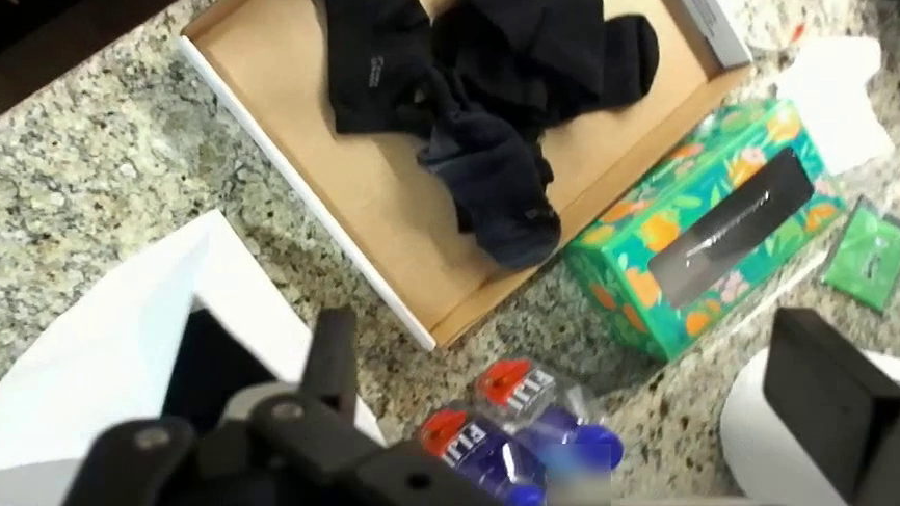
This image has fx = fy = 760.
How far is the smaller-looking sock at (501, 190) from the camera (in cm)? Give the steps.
Physical size ≈ 16.7 cm
Endpoints: (433, 92), (547, 257)
Size in the image = √((547 - 433)² + (257 - 92)²) = 201 px
Depth = focal length · physical size / size in the image = 760 · 16.7 / 201 = 63.1 cm
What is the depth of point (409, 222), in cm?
66.3
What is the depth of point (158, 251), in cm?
53.6
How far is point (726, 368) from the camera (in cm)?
64.3
